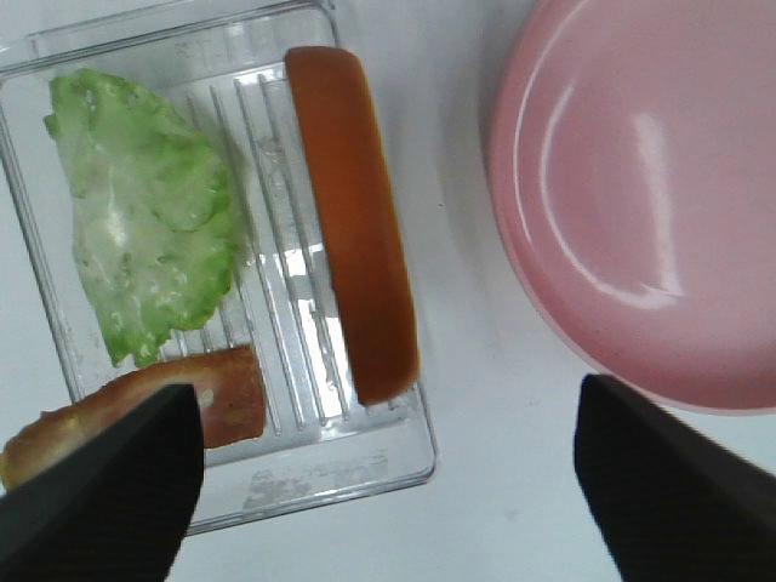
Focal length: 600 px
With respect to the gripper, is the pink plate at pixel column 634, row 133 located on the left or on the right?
Right
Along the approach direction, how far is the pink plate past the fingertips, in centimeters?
~16.7 cm
